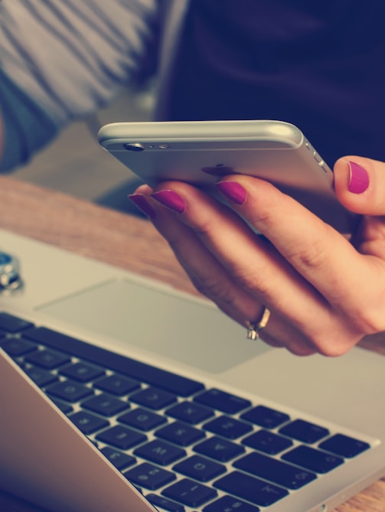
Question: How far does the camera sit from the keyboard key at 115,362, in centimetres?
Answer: 49.7 cm

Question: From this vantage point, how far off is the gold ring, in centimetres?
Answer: 50.5 cm

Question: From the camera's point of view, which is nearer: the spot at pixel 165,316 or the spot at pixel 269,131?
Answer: the spot at pixel 269,131

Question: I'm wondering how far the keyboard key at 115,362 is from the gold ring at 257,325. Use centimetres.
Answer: 5.8 cm

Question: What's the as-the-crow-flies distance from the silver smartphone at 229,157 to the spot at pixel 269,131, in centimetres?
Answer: 2.8 cm

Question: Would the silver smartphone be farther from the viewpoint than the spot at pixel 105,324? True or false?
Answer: false

